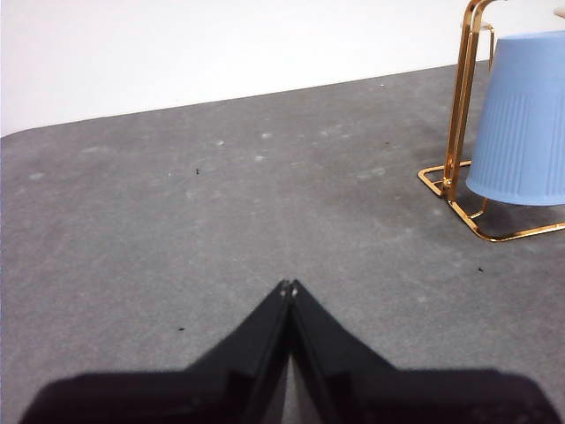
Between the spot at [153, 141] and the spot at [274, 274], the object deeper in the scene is the spot at [153, 141].
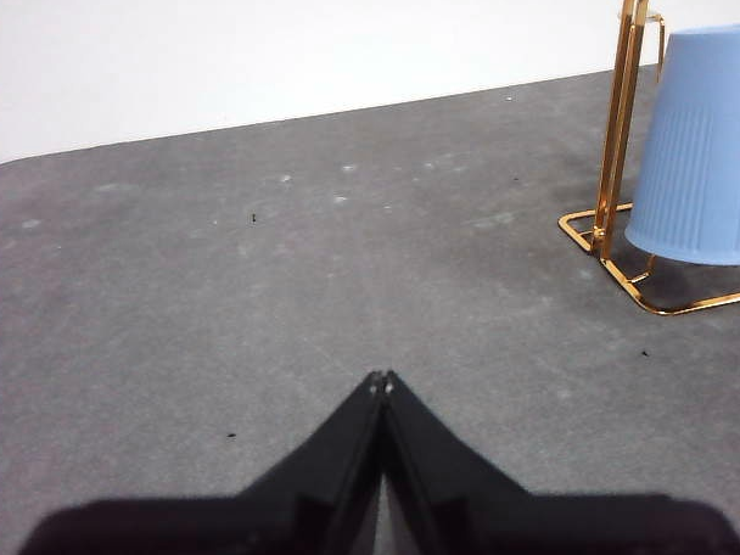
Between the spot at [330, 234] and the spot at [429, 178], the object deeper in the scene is the spot at [429, 178].
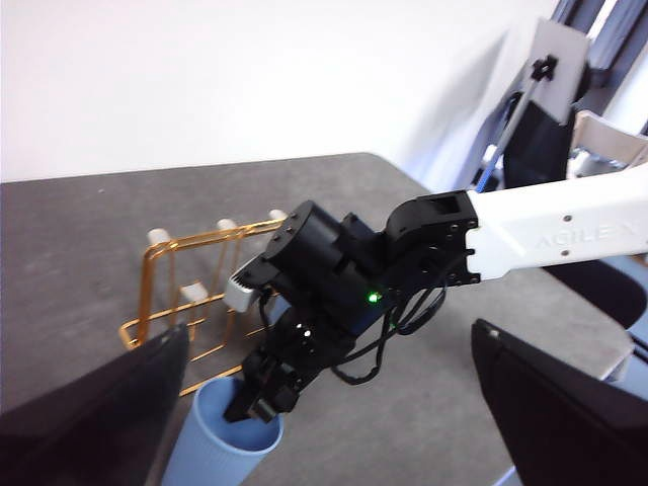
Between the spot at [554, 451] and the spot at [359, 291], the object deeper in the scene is the spot at [359, 291].
